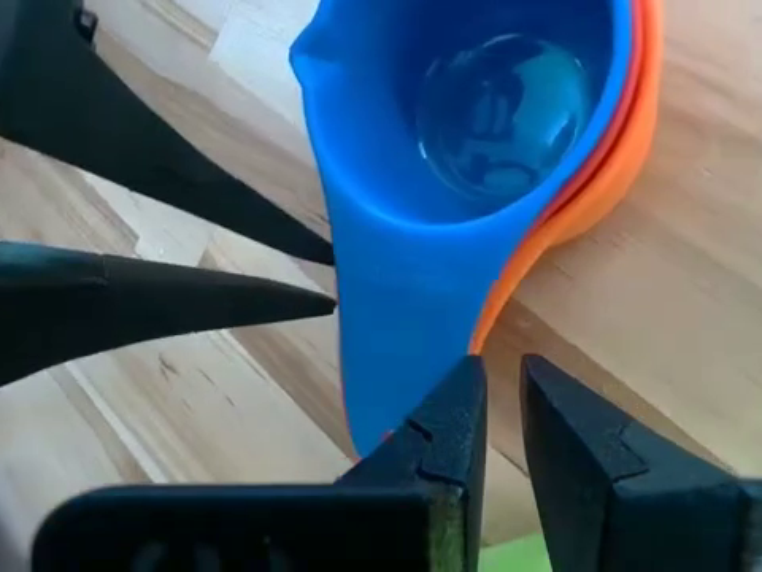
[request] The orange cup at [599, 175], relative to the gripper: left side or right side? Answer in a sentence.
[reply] Measured against the claw, the orange cup at [599, 175] lies right.
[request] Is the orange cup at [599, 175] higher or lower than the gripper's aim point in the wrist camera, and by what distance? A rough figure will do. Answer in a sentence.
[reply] The up/down offset of the orange cup at [599, 175] from the tool axis, in the tool frame, is 4 cm up.
